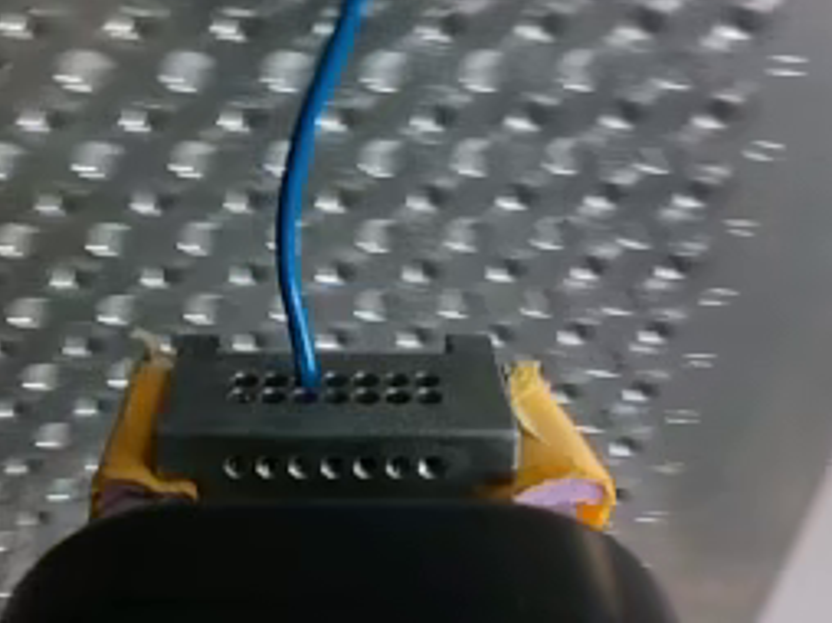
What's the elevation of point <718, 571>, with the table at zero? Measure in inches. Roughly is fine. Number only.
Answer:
0
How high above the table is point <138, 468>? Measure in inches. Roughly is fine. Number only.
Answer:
4
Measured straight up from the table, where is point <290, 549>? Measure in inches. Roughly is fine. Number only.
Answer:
5
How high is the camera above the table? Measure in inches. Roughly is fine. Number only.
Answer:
7
